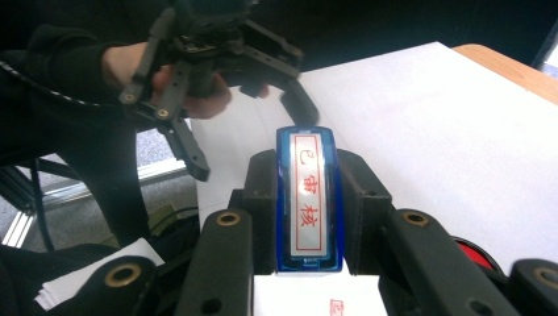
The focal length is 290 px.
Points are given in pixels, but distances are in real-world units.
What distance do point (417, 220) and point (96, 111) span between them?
0.983 ft

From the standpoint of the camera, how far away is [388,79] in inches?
18.93

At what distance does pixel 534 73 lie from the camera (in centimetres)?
47.8

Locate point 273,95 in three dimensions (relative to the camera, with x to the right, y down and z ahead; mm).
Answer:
(-9, -104, 481)

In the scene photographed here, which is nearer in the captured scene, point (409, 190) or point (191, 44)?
point (191, 44)

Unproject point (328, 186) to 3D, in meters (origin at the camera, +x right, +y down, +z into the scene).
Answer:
(0.015, 0.009, 0.088)

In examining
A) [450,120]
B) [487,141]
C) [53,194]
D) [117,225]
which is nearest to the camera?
[487,141]

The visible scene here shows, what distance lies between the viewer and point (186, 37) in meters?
0.193

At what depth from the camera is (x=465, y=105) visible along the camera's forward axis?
1.347 ft

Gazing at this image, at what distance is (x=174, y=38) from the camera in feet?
0.645

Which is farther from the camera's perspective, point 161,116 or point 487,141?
point 487,141

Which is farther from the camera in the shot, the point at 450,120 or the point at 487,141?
the point at 450,120

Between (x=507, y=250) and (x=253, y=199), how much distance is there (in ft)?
0.954

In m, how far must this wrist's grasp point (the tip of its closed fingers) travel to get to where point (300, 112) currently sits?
0.128

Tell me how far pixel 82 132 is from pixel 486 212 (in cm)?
42.7

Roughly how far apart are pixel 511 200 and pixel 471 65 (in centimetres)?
29.5

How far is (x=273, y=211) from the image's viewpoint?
0.076 m

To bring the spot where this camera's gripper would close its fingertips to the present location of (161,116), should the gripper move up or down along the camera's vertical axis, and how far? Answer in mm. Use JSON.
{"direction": "up", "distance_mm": 33}

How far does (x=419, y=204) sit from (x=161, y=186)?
1.220 m

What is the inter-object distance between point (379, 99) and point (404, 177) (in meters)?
0.160

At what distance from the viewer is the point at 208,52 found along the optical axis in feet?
0.671

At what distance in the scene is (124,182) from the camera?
431mm

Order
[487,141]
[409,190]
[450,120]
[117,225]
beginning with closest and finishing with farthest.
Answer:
[409,190], [487,141], [450,120], [117,225]

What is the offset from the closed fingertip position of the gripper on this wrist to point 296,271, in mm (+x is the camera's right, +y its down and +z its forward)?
(-4, 26, -30)

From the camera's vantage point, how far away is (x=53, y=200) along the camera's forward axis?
130.7 cm

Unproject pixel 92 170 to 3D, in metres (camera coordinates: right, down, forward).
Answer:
(-0.258, 0.018, 0.394)

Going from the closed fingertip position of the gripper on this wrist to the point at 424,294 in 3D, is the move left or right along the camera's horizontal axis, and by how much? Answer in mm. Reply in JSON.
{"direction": "right", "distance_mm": 18}
